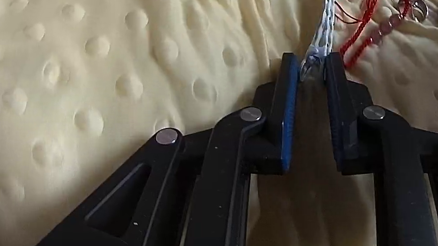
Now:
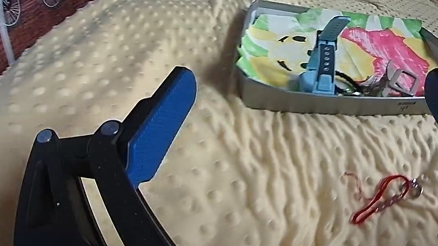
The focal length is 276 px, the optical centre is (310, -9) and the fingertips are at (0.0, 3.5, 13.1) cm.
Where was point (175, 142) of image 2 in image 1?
out of view
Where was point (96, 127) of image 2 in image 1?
out of view
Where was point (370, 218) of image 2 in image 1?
[364, 55]
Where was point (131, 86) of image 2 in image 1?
out of view
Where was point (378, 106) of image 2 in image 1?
out of view
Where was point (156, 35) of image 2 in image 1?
out of view
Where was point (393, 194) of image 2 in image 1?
[389, 13]
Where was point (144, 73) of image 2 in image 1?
out of view
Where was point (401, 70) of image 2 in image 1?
out of view
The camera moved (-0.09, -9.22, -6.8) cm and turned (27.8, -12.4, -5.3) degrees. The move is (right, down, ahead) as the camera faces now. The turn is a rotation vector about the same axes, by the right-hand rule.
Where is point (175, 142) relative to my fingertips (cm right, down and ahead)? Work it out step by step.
Same point in image 1: out of view, so can't triangulate
Estimated depth: about 17.5 cm
Right of the camera: about -10.7 cm
Down from the camera: about 12.0 cm
Offset = (right, down, depth) - fingertips = (-10.7, 12.0, 17.5) - (0.0, 3.5, 13.1) = (-10.7, 8.5, 4.4) cm
Between the fingers? no
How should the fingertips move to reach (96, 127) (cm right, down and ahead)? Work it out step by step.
Same point in image 1: out of view, so can't triangulate
Estimated depth: about 12.3 cm
Right of the camera: about -14.1 cm
Down from the camera: about 8.9 cm
Offset = (right, down, depth) - fingertips = (-14.1, 8.9, 12.3) - (0.0, 3.5, 13.1) = (-14.1, 5.4, -0.8) cm
Between the fingers? no
